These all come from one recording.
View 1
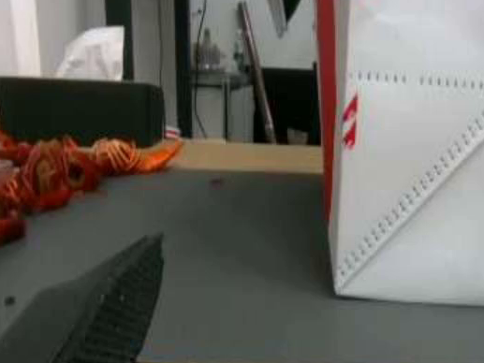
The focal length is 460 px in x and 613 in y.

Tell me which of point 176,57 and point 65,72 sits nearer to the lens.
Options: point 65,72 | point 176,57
point 65,72
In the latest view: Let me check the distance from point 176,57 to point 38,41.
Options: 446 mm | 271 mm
446 mm
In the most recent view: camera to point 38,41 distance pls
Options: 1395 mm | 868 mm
868 mm
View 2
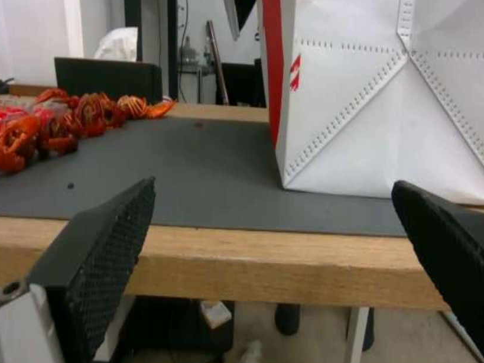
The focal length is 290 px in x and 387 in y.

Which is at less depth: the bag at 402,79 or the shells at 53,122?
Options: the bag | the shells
the bag
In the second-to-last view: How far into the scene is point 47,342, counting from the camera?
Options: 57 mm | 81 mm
81 mm
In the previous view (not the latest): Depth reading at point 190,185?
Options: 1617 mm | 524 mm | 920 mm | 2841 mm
524 mm
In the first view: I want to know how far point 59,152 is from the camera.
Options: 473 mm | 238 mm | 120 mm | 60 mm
473 mm
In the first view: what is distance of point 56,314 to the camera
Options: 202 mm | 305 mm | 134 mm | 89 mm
89 mm
